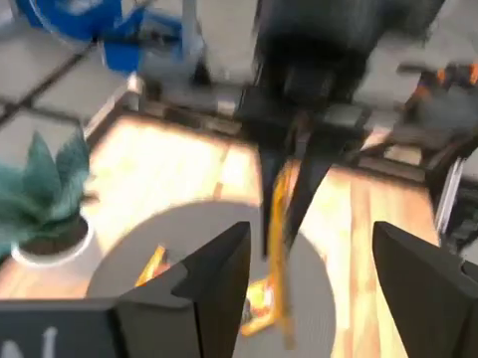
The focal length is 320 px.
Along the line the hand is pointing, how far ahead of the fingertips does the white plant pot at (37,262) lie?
Roughly 9.7 inches ahead of the tips.
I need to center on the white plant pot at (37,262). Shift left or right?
It's left for the white plant pot at (37,262).
